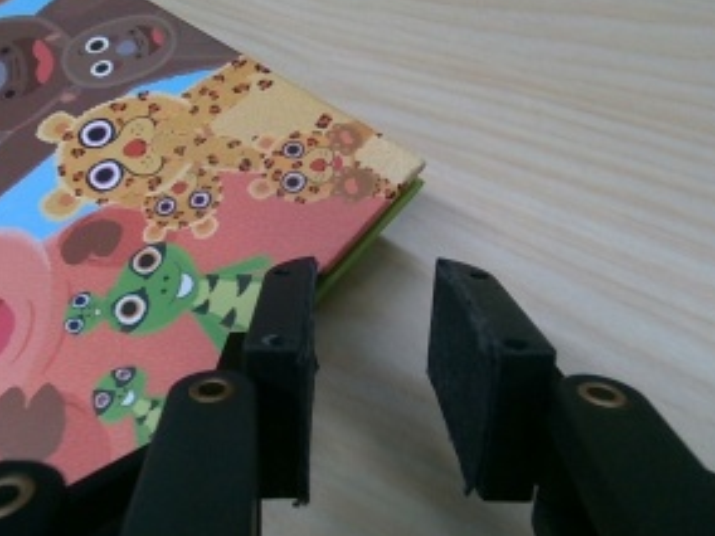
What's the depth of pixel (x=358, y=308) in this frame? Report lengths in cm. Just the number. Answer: 13.4
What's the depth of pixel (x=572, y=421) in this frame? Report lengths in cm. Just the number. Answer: 6.3
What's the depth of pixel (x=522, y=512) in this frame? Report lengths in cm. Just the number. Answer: 11.3
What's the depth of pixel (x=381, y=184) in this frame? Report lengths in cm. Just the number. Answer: 12.6
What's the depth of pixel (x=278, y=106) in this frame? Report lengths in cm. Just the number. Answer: 14.6
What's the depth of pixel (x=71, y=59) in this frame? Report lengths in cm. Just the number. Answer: 16.0
